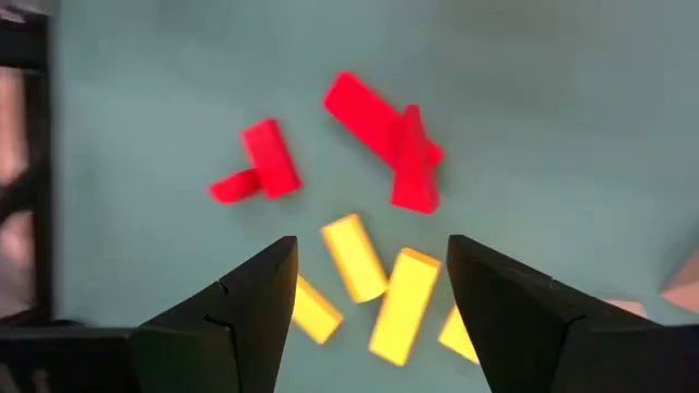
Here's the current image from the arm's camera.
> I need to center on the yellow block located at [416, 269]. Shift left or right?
right
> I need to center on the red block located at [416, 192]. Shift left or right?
right
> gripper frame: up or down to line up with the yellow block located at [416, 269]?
down
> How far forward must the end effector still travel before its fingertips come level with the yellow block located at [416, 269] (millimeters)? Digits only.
119
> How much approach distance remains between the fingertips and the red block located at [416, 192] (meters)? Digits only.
0.108
